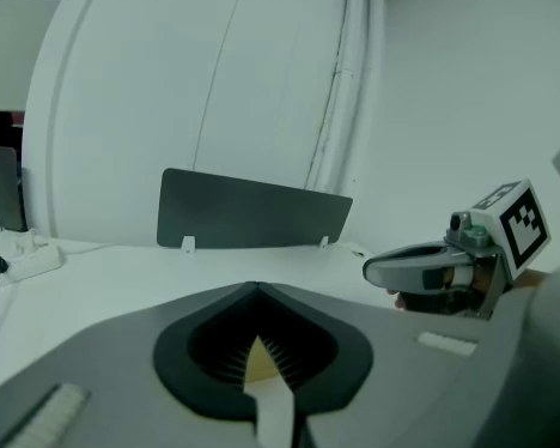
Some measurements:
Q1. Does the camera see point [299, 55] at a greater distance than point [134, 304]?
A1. yes

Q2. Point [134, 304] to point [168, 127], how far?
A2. about 48.4 centimeters

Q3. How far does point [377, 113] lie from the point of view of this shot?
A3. about 80.3 centimeters

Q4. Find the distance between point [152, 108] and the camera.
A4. about 37.6 centimeters

